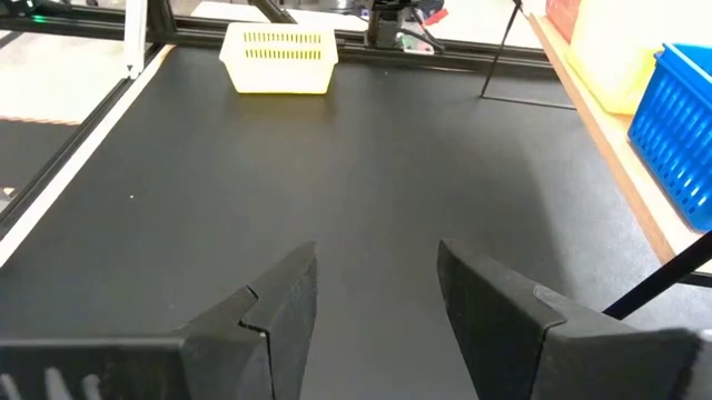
If I drew a straight line from the spot at pixel <194, 272> to the spot at pixel <372, 348>, how long would it be in centimeters?
Answer: 16.8cm
Would you say the spot at pixel <194, 272> lies more than 10cm from where the camera is?
Answer: yes
Please tell me the depth of the spot at pixel <197, 186> as seen from the camera. (in centimeters)
Answer: 39.1cm
From this vantage point, how far off is the spot at pixel <225, 269> in centimeters?
Answer: 32.5cm
I want the one farther from the camera, the spot at pixel <158, 209> or the spot at pixel <372, 348>.
Answer: the spot at pixel <158, 209>
I need to know: is the spot at pixel <100, 176> nearer the camera than the spot at pixel <48, 71> is?
Answer: yes
